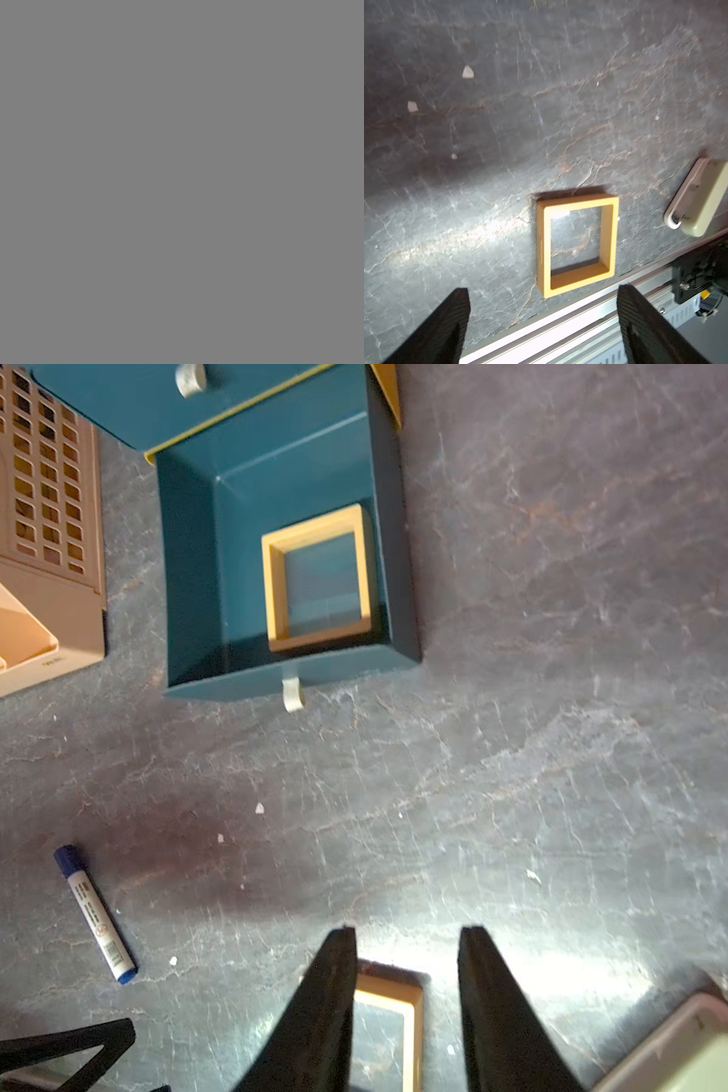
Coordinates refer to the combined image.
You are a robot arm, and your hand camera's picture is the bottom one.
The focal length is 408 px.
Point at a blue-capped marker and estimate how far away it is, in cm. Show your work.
Pixel: (95, 914)
Endpoints: (63, 846), (130, 981)
Size in pixels = sqrt((130 - 63)^2 + (981 - 846)^2) = 151 px
Physical size ≈ 14.3 cm
Depth = focal length * physical size / size in pixels = 408 * 14.3 / 151 = 38.6 cm
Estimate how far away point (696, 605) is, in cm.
24.2
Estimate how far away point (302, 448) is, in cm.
34.3
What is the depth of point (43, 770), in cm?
44.8
